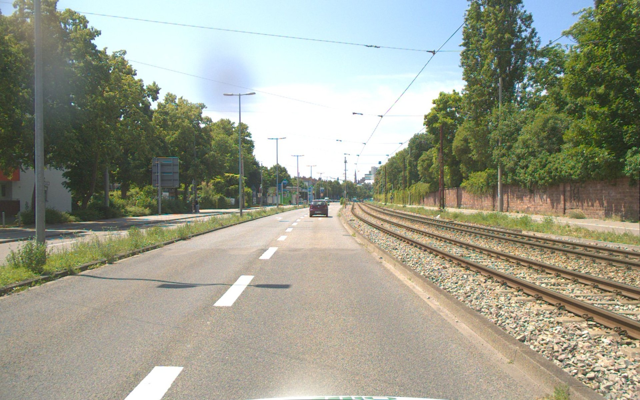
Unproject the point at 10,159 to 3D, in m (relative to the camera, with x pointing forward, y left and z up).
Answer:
(33.67, 19.70, 2.21)

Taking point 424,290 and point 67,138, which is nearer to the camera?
point 424,290

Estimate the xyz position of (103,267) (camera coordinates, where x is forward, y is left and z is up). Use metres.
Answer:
(12.10, 4.99, -1.52)

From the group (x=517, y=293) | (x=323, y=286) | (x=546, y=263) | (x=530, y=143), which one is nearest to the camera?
(x=517, y=293)

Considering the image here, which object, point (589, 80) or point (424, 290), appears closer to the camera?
point (424, 290)

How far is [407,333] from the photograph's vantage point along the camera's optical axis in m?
6.34

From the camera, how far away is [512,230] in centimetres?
2366

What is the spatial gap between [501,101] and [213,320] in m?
40.7

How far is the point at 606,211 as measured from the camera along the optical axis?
2721 cm

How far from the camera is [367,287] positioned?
9.70 m

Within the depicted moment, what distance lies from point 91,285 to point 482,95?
132 ft

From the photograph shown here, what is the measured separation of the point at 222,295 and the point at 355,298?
216cm

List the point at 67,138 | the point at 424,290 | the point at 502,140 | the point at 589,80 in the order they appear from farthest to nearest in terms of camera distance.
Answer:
the point at 502,140 > the point at 67,138 > the point at 589,80 > the point at 424,290

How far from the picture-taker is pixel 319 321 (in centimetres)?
691

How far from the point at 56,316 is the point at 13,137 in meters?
30.1

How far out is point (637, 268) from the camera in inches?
408

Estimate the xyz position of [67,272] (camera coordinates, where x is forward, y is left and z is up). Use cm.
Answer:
(1066, 510, -144)

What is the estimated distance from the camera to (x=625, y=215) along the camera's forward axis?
998 inches

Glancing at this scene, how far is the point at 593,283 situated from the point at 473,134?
3994cm

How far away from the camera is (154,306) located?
26.0ft

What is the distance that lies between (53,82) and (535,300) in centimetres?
4035

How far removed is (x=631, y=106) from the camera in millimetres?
24286

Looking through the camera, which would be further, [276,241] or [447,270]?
[276,241]
